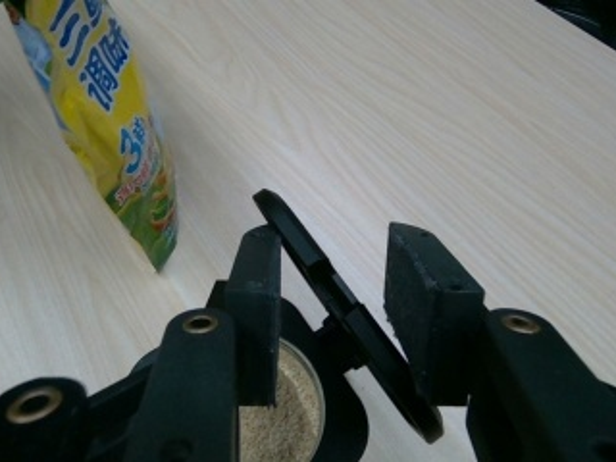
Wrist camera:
**Question:** What depth does the camera see the spot at <503, 359> at, in inches? Reply in plain English.
**Answer:** Roughly 2.5 inches from the viewpoint.

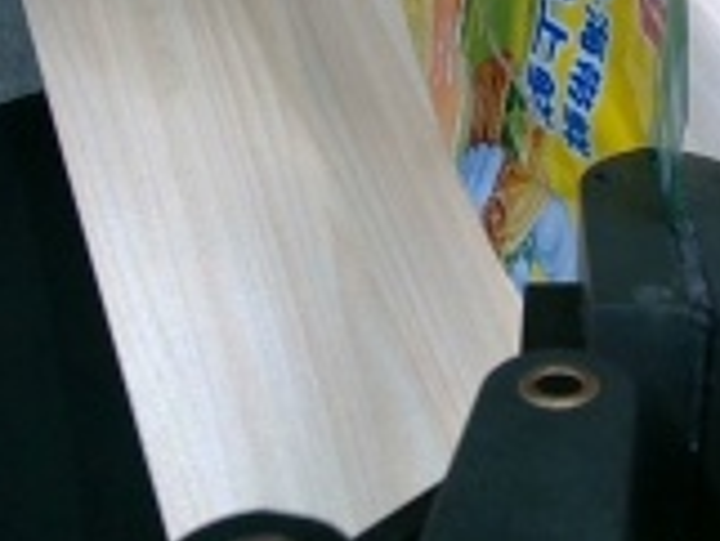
**Question:** What depth does the camera see the spot at <337, 292> at, in inches? Reply in plain English.
**Answer:** Roughly 11.4 inches from the viewpoint.

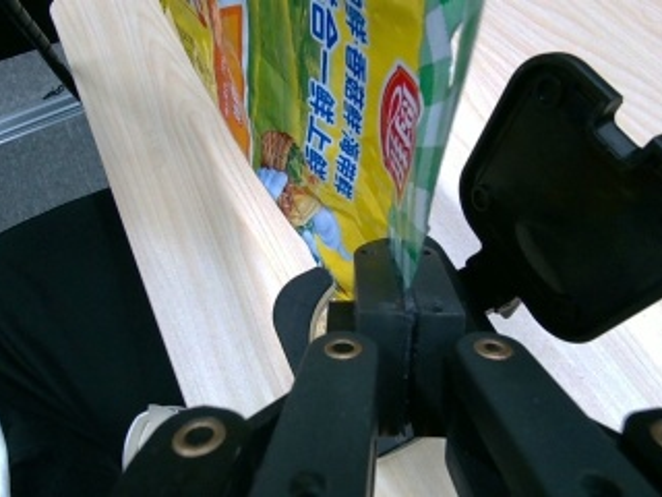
**Question:** What depth does the camera see the spot at <46, 168> at, in inches? Reply in plain English.
**Answer:** Roughly 44.4 inches from the viewpoint.

